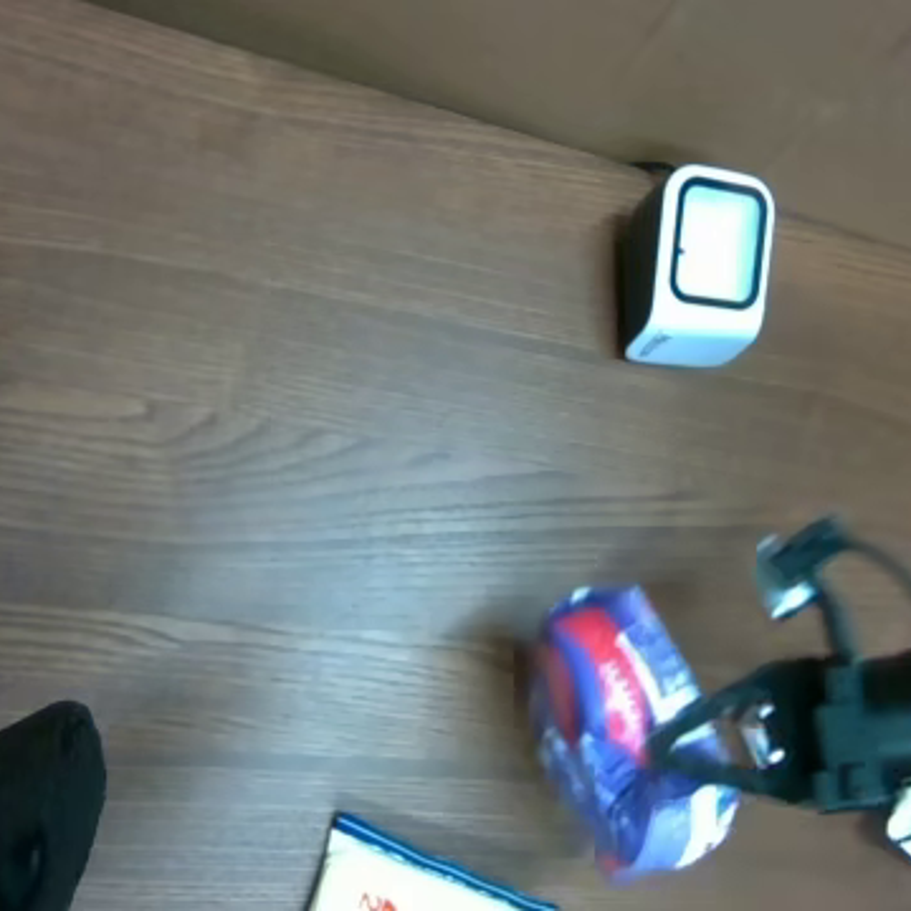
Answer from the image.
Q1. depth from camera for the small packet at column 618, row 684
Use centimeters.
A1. roughly 42.3 cm

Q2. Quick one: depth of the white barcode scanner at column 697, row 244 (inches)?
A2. roughly 21.8 in

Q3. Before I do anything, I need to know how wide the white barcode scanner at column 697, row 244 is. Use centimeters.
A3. roughly 10.5 cm

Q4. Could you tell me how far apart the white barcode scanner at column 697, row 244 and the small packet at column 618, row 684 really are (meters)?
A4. roughly 0.300 m

